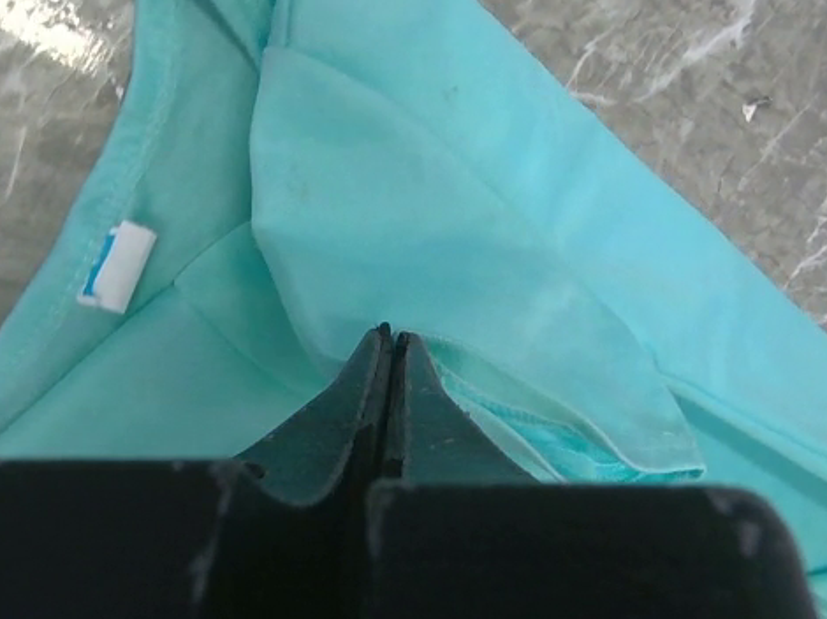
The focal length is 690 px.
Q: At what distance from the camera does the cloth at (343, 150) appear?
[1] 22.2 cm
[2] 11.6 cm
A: [1] 22.2 cm
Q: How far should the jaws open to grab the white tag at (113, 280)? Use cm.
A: 1.3 cm
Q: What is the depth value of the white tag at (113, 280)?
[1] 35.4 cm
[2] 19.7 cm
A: [2] 19.7 cm
